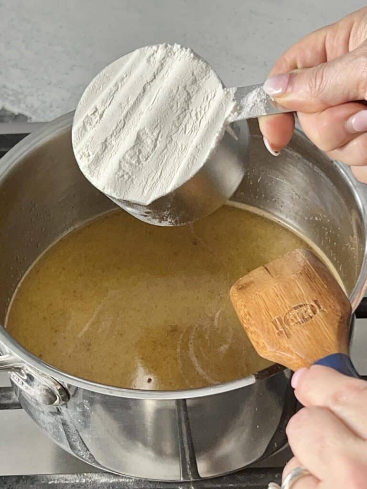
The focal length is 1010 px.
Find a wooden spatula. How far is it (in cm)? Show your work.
Position in the image: (296, 313)
Edge pixels: (252, 271), (357, 373)
Size in the image = √((357 − 252)² + (373 − 271)²) = 146 px
True size ≈ 7.1 cm
Distance = focal length × true size / size in the image = 1010 × 7.1 / 146 = 49.1 cm
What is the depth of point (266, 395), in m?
0.507
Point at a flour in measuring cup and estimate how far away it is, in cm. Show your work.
Position in the image: (149, 122)
Edge pixels: (89, 180), (208, 64)
Size in the image = √((208 − 89)² + (180 − 64)²) = 166 px
True size ≈ 8.7 cm
Distance = focal length × true size / size in the image = 1010 × 8.7 / 166 = 52.9 cm
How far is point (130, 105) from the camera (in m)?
0.543
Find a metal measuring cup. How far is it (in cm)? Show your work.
Position in the image: (212, 168)
Edge pixels: (161, 224), (270, 98)
Size in the image = √((270 − 161)² + (224 − 98)²) = 167 px
True size ≈ 8.8 cm
Distance = focal length × true size / size in the image = 1010 × 8.8 / 167 = 53.2 cm
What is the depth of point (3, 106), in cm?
73.7
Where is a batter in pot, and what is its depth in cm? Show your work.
Position in the image: (146, 299)
Edge pixels: (6, 326), (305, 245)
Size in the image = √((305 − 6)² + (326 − 245)²) = 310 px
True size ≈ 20.9 cm
Distance = focal length × true size / size in the image = 1010 × 20.9 / 310 = 68.1 cm
